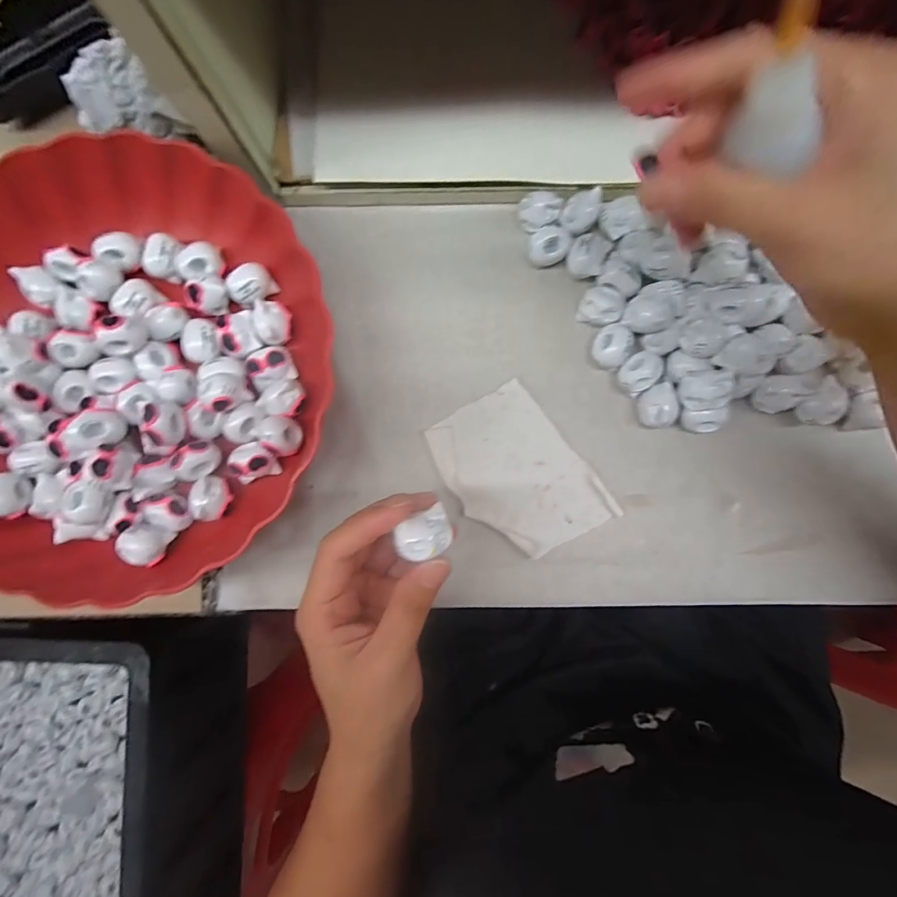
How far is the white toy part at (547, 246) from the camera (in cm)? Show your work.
Edge pixels: (527, 243), (572, 243)
Physical size ≈ 2.7 cm
Apparent size = 572 − 527 = 45 px
Focal length ≈ 430 px
Depth = focal length × physical size / apparent size = 430 × 2.7 / 45 = 25.8 cm
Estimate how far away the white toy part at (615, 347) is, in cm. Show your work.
Edge pixels: (613, 323), (613, 371)
Physical size ≈ 2.8 cm
Apparent size = 371 − 323 = 48 px
Depth = focal length × physical size / apparent size = 430 × 2.8 / 48 = 25.1 cm
